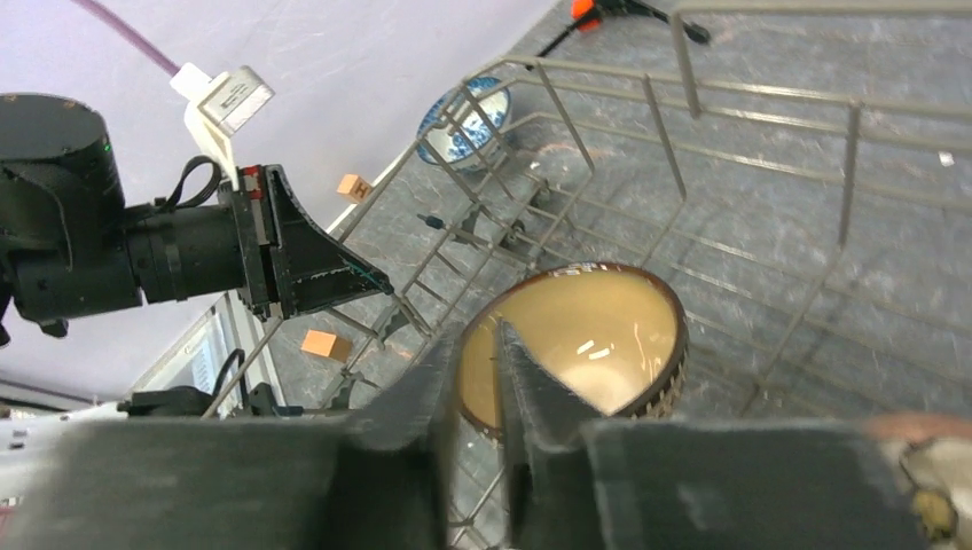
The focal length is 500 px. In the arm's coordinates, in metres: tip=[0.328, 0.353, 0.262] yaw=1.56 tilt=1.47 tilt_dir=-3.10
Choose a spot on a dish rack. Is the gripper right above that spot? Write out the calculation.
Dish rack: pixel (758, 189)
Spot straight below the gripper: (656, 475)
Offset right in the picture ≈ 0.118 m
Offset up in the picture ≈ 0.199 m
Picture right, in the arm's axes = (cos(yaw), sin(yaw)) = (cos(1.56), sin(1.56)) = (0.011, 1.000)
Picture up, in the arm's axes = (-sin(yaw), cos(yaw)) = (-1.000, 0.011)
Move = offset right × picture right + offset up × picture up = 0.118 × (0.011, 1.000) + 0.199 × (-1.000, 0.011) = (-0.198, 0.120) m
Target = tip + move = (0.328, 0.353) + (-0.198, 0.120) = (0.130, 0.473) m
Distance to move = √((-0.198)² + 0.120²) = 0.232 m
Lined up (within 0.02 m)? 0.232 ≥ 0.02, so no
